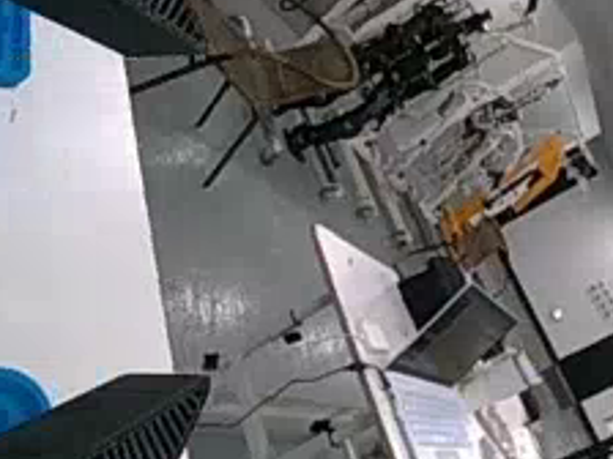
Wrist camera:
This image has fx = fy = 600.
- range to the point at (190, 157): 2.53 m
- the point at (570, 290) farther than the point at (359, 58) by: 4.75 m
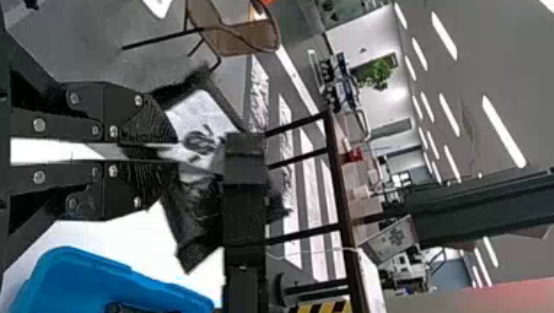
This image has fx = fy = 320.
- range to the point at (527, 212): 1.54 m
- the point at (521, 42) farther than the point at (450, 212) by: 1.61 m
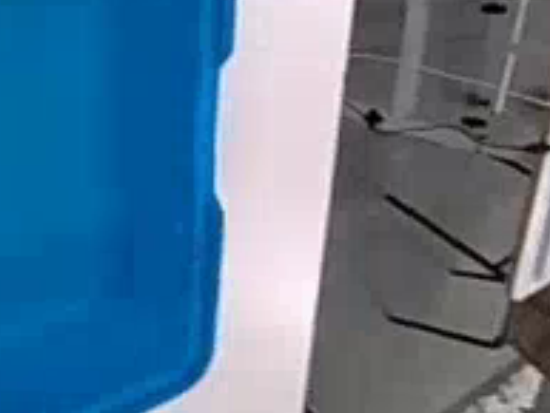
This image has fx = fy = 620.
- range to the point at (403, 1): 1.76 m
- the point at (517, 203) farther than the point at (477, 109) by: 0.56 m
